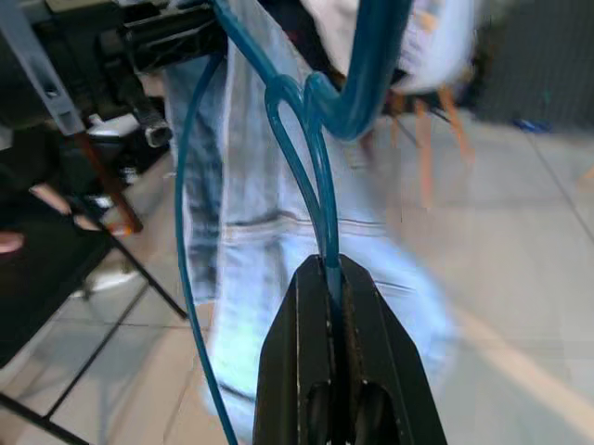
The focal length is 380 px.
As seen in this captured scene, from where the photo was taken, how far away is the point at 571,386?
0.815 m

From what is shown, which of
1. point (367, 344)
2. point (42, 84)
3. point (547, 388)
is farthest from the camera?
point (547, 388)

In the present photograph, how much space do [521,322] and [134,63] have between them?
97.6cm

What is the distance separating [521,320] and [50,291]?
109.0 cm

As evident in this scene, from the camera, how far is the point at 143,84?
0.189m

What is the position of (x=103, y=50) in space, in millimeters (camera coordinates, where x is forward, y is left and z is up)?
(175, 90, 79)

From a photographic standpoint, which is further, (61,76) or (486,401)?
(486,401)

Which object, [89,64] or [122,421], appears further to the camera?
[122,421]

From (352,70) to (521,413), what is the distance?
0.987 metres

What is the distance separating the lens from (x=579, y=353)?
836 mm

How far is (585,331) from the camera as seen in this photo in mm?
853

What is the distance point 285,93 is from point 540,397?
988 millimetres

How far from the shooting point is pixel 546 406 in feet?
2.644

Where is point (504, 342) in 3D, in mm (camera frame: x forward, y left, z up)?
(862, -479, -285)

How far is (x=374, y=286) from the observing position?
83 millimetres

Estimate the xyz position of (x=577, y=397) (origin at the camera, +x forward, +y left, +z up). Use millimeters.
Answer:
(805, -602, -382)

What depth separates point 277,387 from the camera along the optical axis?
0.066 metres

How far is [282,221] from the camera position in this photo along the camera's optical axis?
0.517ft

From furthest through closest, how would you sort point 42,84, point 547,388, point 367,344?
point 547,388
point 42,84
point 367,344

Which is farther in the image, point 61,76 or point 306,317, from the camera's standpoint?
point 61,76

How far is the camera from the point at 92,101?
182mm

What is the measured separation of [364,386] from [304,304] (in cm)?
2.0
